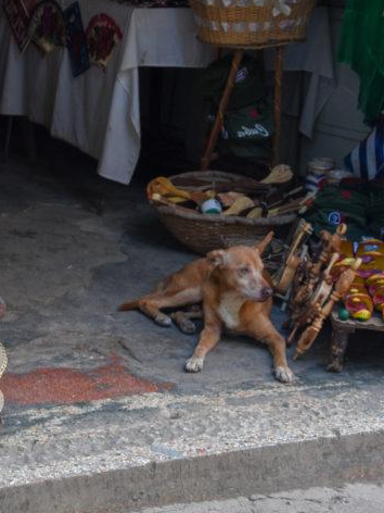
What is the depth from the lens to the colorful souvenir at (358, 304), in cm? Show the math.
Opposite edges: (358, 288), (358, 321)
Physical span across the line of sight ≈ 13.9 cm
Span in the image = 321 - 288 = 33 px
Focal length ≈ 1080 px
Depth = focal length * physical span / span in the image = 1080 * 13.9 / 33 = 454.9 cm
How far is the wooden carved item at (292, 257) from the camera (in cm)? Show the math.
Opposite edges: (308, 222), (280, 296)
Physical span across the line of sight ≈ 39.1 cm
Span in the image = sqrt((308 - 280)^2 + (296 - 222)^2) = 79 px
Depth = focal length * physical span / span in the image = 1080 * 39.1 / 79 = 534.5 cm
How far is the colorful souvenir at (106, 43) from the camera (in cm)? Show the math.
Opposite edges: (104, 12), (104, 67)
Physical span across the line of sight ≈ 33.2 cm
Span in the image = 67 - 12 = 55 px
Depth = focal length * physical span / span in the image = 1080 * 33.2 / 55 = 651.9 cm
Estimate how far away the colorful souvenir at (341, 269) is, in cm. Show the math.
Opposite edges: (331, 279), (355, 257)
Physical span across the line of sight ≈ 14.6 cm
Span in the image = sqrt((355 - 331)^2 + (279 - 257)^2) = 33 px
Depth = focal length * physical span / span in the image = 1080 * 14.6 / 33 = 477.8 cm
